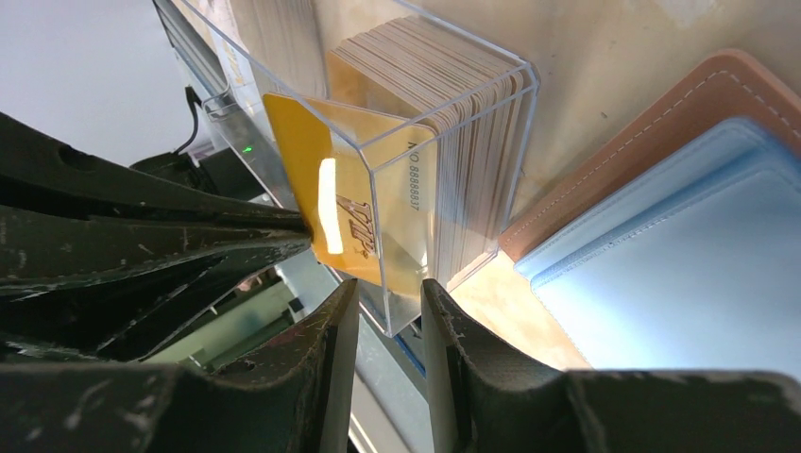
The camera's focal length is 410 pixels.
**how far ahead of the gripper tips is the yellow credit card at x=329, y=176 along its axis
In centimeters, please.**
1.4 cm.

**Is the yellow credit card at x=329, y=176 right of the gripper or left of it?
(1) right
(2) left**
2

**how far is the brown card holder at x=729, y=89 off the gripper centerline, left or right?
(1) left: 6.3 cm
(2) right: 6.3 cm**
2

